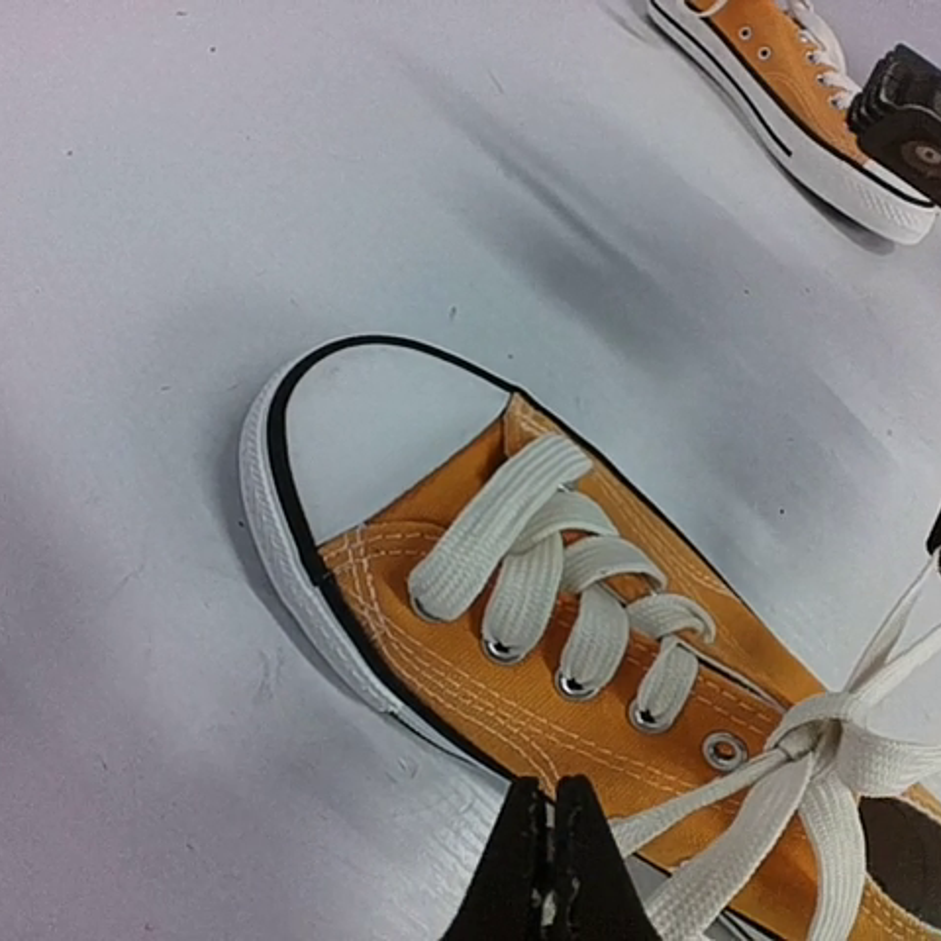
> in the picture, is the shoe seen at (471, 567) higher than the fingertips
Yes.
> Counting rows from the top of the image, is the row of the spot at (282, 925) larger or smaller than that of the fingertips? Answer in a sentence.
The row number is larger for the spot at (282, 925).
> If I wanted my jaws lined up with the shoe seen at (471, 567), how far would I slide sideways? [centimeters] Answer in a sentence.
The left-right offset of the shoe seen at (471, 567) with respect to the end effector is 1.7 centimeters left.
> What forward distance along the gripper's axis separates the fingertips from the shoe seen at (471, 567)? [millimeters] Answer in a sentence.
The gripper's remaining advance to be level with the shoe seen at (471, 567) is 40 millimeters.
